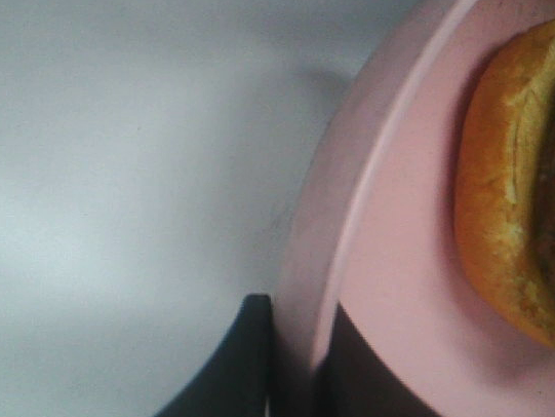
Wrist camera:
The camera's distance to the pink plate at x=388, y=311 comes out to 14.2 cm.
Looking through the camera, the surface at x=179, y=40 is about 21.0 cm away.
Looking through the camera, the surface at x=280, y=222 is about 25.3 cm away.
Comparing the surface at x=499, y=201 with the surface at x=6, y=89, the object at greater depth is the surface at x=6, y=89.
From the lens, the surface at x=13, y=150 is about 18.2 cm away.
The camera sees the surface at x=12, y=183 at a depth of 18.3 cm.
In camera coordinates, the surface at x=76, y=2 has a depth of 18.6 cm.
